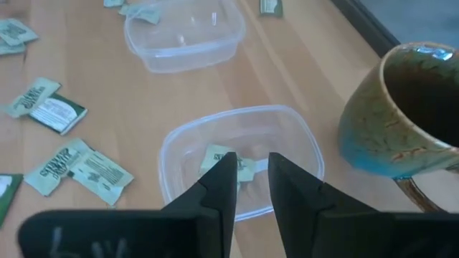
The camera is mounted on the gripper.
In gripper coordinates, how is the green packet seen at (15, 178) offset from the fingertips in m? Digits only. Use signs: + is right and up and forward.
-0.228, -0.074, +0.105
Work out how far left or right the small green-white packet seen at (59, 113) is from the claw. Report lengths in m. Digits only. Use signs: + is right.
-0.210
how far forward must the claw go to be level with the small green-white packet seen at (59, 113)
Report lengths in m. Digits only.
0.164
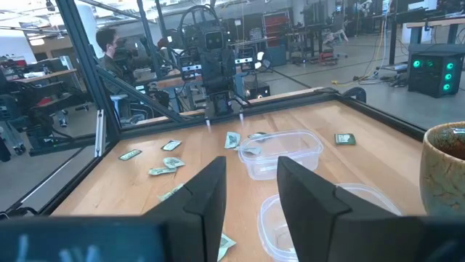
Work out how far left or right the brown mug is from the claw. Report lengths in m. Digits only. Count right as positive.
+0.180
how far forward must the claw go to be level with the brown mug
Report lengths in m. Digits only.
0.096
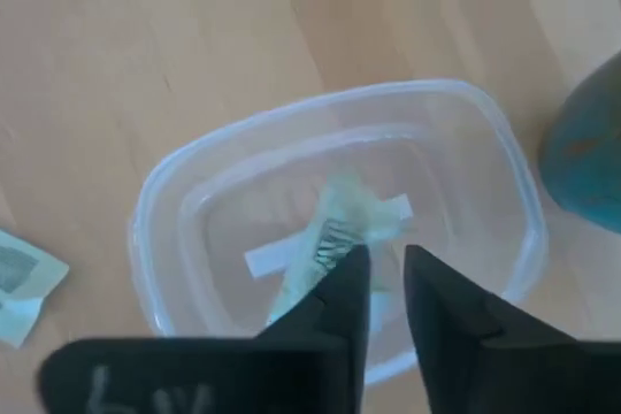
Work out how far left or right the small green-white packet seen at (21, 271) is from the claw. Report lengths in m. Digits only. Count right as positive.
-0.134
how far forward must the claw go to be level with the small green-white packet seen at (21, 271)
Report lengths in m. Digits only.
0.028
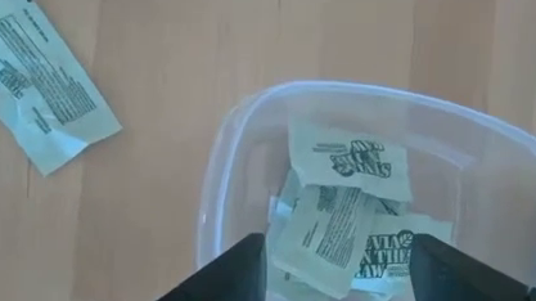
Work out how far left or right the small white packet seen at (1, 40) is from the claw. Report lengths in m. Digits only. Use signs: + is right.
-0.116
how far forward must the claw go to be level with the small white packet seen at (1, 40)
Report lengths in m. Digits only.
0.063
